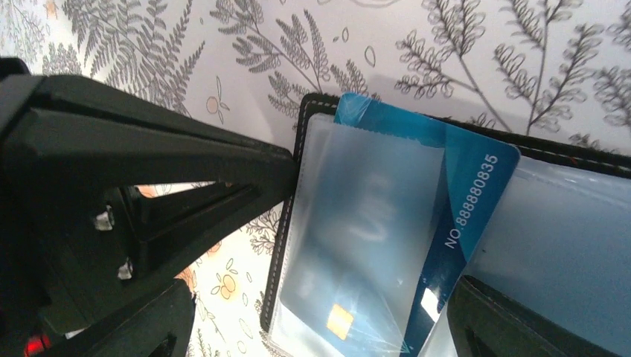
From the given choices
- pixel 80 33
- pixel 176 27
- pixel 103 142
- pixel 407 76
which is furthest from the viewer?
pixel 80 33

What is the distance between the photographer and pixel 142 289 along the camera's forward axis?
0.336ft

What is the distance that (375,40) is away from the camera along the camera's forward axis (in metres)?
0.108

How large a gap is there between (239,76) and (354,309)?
108 mm

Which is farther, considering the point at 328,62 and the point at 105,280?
the point at 328,62

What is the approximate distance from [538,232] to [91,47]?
0.873 feet

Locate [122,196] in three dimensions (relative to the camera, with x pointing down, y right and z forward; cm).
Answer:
(0.5, -6.1, 10.0)

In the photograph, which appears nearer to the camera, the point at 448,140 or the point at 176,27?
the point at 448,140

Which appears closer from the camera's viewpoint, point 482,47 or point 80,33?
point 482,47

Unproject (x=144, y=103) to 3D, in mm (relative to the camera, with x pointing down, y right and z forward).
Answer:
(-26, -57, 104)

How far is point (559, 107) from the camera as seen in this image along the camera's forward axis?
3.27 inches

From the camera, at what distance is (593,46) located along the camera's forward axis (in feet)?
0.258

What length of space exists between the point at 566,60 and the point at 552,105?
11mm

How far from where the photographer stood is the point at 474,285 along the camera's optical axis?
84 millimetres

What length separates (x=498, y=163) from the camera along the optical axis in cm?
8.2

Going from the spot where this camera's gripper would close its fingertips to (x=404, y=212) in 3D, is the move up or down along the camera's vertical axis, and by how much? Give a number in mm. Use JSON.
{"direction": "up", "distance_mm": 24}

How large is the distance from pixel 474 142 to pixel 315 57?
0.219 feet

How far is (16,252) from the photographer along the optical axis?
0.075 metres

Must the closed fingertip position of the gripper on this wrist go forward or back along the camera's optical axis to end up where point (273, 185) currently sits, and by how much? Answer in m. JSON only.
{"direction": "forward", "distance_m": 0.021}

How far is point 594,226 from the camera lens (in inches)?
3.20

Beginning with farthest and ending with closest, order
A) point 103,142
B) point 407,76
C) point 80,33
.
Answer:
point 80,33, point 407,76, point 103,142

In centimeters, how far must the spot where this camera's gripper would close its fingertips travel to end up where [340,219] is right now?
2.6

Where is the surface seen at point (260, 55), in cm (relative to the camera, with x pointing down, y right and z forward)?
(-5.3, -2.4, 13.5)

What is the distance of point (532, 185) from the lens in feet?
0.288

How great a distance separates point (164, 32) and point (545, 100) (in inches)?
6.84

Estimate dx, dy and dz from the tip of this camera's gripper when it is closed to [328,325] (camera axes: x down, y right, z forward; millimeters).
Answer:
(20, 2, 25)

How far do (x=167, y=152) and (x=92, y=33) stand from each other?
183 millimetres
